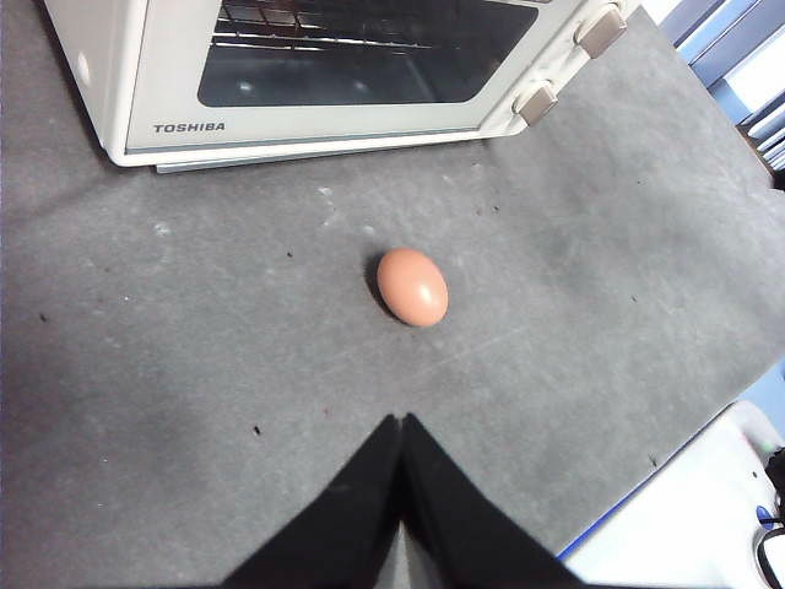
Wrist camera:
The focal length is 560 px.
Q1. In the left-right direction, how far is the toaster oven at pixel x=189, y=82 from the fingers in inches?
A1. About 4.3 in to the left, I think.

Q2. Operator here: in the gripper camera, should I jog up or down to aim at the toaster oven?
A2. Up, in the camera frame.

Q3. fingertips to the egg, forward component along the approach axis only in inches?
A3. Approx. 9.7 in.

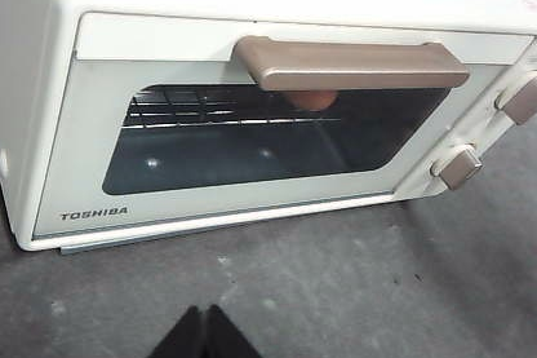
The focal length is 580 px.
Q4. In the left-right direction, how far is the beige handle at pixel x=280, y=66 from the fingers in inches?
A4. About 1.2 in to the right, I think.

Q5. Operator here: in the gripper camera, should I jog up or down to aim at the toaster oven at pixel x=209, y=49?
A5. Up, in the camera frame.

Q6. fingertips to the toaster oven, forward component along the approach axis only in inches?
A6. Approx. 6.5 in.

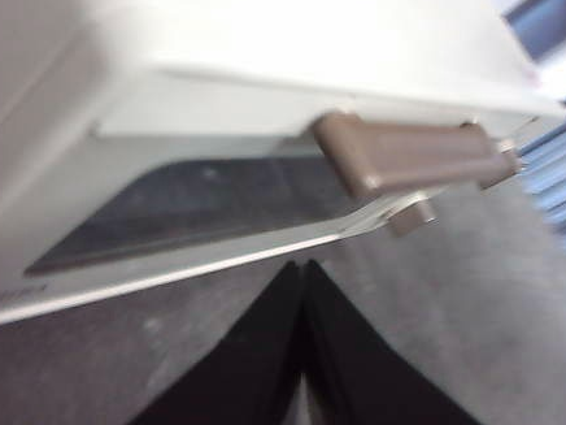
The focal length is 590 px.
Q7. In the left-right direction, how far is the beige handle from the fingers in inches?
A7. About 0.9 in to the right, I think.

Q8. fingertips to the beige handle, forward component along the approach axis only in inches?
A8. Approx. 2.5 in.

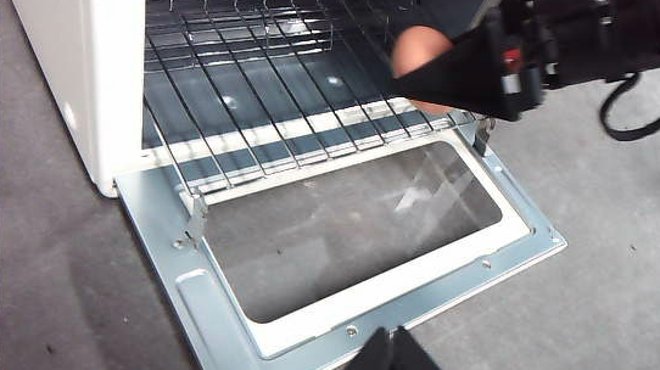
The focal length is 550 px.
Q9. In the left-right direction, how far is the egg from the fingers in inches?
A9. About 0.7 in to the right, I think.

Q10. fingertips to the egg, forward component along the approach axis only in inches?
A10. Approx. 10.4 in.

